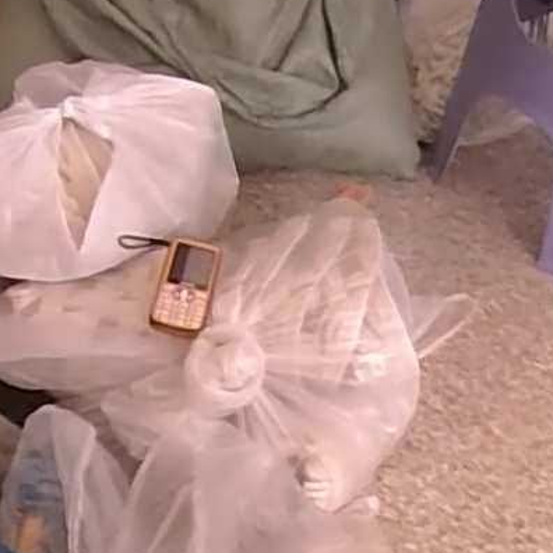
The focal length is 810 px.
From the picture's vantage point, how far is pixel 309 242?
0.913m

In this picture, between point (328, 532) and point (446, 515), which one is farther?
point (446, 515)

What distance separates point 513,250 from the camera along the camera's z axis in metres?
1.243

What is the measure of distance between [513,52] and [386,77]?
198 mm

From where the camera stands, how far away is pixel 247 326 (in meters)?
0.852

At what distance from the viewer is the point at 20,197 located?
2.857 ft

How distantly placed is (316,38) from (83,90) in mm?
388

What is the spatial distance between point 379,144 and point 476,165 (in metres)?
0.198

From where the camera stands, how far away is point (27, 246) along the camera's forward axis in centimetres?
83.7

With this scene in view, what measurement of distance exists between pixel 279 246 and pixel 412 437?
306 mm

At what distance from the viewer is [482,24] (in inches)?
45.37

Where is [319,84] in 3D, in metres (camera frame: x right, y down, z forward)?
(0.063, -0.271, 1.166)

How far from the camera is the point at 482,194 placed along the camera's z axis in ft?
4.410

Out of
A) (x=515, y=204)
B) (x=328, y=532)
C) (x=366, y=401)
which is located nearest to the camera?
(x=328, y=532)

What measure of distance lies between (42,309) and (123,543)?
0.280m

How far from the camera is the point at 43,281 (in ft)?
2.882

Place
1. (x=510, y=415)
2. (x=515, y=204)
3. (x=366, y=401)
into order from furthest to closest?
(x=515, y=204) > (x=510, y=415) > (x=366, y=401)

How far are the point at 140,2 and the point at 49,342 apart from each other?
57.9 cm

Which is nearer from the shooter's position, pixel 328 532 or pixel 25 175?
pixel 328 532

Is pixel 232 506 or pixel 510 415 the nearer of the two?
pixel 232 506

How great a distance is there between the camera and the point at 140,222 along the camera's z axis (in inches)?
34.57

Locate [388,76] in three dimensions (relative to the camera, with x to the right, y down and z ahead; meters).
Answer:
(0.174, -0.304, 1.249)

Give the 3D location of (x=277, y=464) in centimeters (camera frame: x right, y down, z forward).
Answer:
(0.1, 17.7, 75.4)
